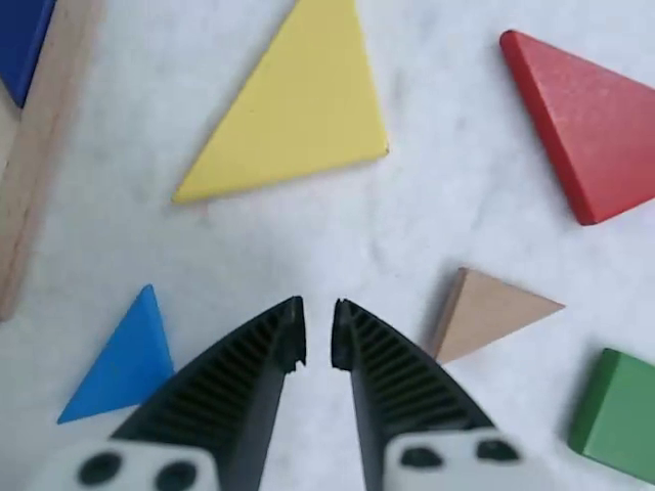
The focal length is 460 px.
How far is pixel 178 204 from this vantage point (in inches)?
5.88

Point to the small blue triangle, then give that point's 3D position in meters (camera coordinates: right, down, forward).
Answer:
[124, 358], at (-0.067, 0.035, 0.145)

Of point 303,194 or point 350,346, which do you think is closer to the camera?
point 350,346

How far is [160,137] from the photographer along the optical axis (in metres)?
0.150

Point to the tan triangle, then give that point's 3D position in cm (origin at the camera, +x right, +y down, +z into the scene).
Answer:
(486, 312), at (4.6, 2.1, 14.5)

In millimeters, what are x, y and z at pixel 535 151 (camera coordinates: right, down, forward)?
(65, -31, 154)

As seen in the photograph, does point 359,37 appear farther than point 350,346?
Yes

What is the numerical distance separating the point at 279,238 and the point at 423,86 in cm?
6.9

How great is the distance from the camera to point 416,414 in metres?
0.087

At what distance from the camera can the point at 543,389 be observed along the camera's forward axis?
0.153m

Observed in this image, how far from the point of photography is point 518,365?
153mm

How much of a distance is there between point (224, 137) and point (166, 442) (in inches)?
3.62

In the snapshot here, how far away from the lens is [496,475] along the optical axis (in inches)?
2.80

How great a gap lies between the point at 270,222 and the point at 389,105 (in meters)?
0.055

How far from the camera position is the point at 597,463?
0.502 ft

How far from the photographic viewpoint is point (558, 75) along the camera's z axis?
0.148 m

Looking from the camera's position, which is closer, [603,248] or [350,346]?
[350,346]

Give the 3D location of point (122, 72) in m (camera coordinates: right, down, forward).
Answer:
(-0.070, -0.056, 0.150)
